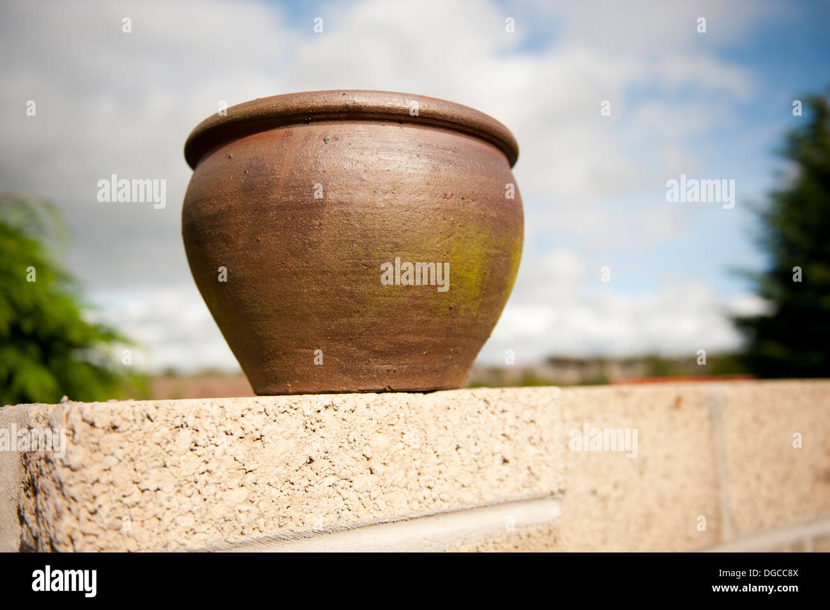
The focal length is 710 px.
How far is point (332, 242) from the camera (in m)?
0.592
